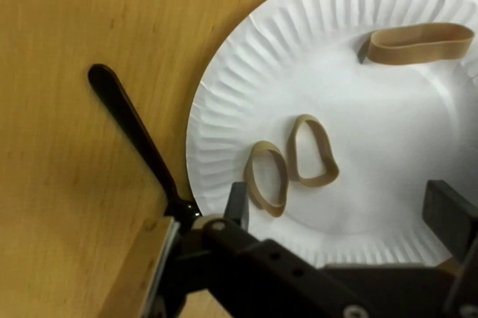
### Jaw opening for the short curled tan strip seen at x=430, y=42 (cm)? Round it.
I'd put it at 2 centimetres.

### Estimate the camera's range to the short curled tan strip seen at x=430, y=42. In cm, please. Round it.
The camera is 19 centimetres from the short curled tan strip seen at x=430, y=42.

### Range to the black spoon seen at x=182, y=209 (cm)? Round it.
The depth is 23 centimetres.

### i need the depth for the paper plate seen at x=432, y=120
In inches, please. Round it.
Its depth is about 9 inches.

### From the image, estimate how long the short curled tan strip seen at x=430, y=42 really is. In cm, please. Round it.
I'd guess 6 centimetres.

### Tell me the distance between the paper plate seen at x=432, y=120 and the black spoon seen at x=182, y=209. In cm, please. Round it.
They're about 18 centimetres apart.

